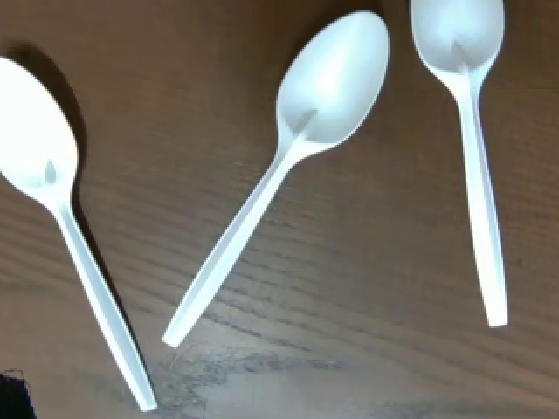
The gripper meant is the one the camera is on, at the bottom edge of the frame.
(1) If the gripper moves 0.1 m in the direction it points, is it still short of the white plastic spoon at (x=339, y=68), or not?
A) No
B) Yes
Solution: B) Yes
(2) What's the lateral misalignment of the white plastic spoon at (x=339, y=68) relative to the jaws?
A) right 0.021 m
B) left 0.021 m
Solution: A) right 0.021 m
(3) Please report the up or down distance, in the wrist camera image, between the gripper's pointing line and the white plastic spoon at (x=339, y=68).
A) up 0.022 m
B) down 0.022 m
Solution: A) up 0.022 m
